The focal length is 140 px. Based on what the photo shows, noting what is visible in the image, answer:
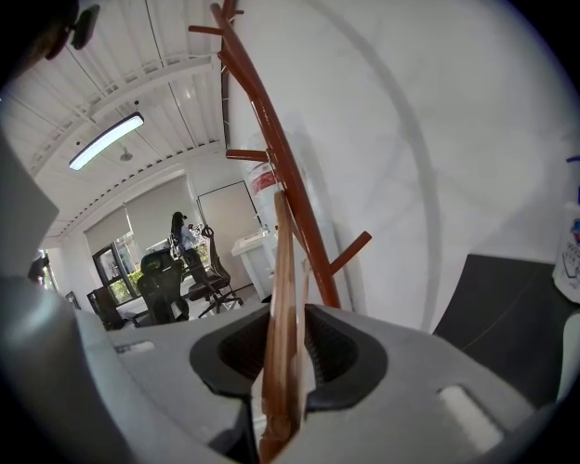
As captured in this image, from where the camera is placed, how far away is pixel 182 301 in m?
1.175

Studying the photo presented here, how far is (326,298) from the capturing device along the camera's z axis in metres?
0.237

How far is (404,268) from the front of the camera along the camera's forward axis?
33.2 cm

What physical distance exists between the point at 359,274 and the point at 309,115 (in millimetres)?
661

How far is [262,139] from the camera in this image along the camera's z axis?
0.521 meters

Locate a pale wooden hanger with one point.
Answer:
[283,301]

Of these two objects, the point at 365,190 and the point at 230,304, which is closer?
the point at 365,190

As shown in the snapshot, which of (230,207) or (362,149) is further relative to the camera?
(230,207)

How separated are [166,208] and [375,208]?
3.511 m

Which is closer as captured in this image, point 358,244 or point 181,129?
point 358,244

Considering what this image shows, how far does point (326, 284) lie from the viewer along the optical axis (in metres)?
0.229

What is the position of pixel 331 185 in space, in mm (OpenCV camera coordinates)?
(156, -176, 507)

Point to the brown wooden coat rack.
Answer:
[270, 135]

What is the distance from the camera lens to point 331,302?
9.30 inches

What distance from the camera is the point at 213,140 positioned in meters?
2.562

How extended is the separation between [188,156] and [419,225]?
366.6 cm

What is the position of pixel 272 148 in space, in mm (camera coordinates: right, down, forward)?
(-26, -125, 192)

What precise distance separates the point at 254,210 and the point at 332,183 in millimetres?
2143

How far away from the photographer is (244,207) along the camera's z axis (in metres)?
2.437
